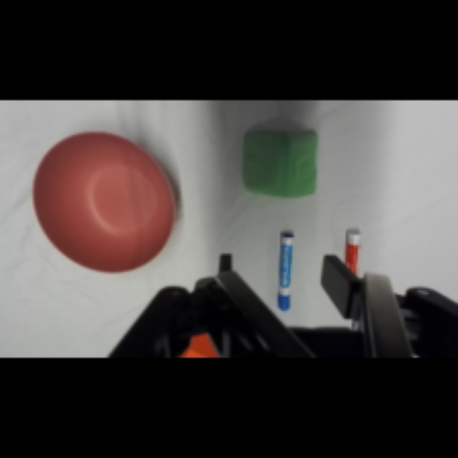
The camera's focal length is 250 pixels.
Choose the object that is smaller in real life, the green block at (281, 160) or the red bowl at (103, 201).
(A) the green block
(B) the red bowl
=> (A)
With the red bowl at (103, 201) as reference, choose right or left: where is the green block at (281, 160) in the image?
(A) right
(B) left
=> (A)
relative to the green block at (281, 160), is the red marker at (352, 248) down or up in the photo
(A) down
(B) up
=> (A)
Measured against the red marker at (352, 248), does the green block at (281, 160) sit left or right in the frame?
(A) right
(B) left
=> (B)
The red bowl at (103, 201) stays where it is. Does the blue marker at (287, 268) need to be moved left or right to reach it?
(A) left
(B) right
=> (A)
